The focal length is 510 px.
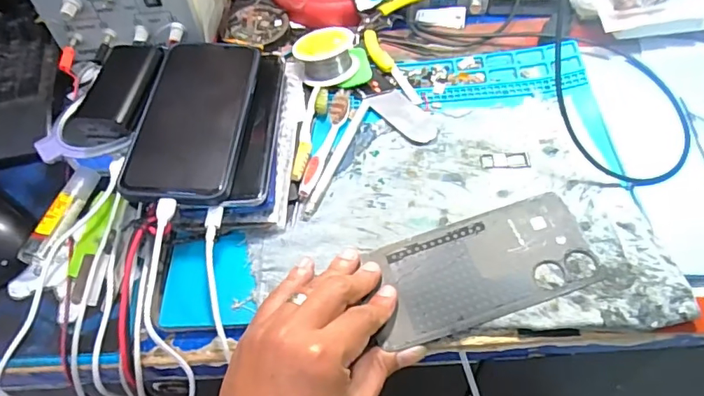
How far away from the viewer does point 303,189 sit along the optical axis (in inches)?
15.79

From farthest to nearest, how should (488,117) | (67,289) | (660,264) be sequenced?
(488,117) > (67,289) > (660,264)

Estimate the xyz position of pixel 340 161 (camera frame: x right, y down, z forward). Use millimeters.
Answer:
(-10, -31, 423)

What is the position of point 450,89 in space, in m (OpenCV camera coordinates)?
(0.089, -0.099, 0.460)

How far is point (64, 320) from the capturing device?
0.365 metres

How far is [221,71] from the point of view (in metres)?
0.429

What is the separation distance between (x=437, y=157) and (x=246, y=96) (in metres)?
0.164

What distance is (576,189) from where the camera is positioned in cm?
39.0

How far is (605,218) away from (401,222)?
148 millimetres

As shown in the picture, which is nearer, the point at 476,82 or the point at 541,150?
the point at 541,150

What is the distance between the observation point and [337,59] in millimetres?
460

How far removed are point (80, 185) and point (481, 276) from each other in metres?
0.325

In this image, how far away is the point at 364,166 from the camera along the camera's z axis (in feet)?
1.378

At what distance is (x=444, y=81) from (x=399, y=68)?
0.044 metres

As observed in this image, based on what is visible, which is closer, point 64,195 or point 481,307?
point 481,307

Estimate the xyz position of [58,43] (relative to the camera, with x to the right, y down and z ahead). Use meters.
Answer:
(-0.289, -0.152, 0.499)

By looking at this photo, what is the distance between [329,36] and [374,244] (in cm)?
19.8

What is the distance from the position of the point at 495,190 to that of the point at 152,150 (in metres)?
0.266

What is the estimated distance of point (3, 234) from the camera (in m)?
0.392

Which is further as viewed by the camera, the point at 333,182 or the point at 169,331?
the point at 333,182

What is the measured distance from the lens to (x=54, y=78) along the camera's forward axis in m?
0.479

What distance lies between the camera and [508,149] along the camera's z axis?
1.373 ft

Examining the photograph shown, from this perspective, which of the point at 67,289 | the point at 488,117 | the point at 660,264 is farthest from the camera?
the point at 488,117
